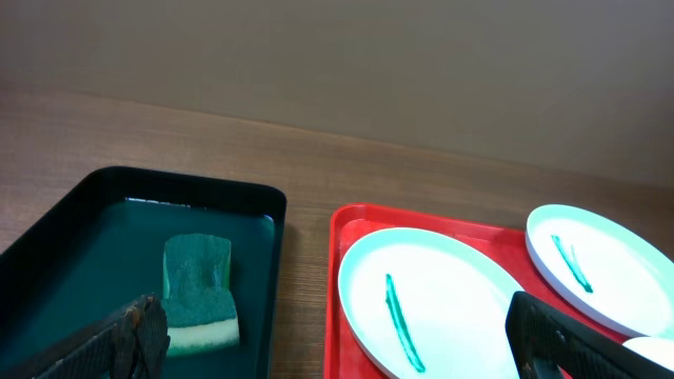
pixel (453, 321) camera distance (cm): 30.2
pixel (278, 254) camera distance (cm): 29.4
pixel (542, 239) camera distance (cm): 41.5
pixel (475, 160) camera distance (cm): 63.7
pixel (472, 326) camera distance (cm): 30.1
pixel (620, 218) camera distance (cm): 55.6
